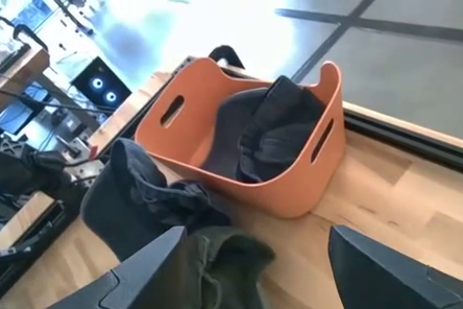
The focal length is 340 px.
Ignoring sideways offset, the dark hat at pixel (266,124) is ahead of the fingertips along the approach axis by 0.39 m.
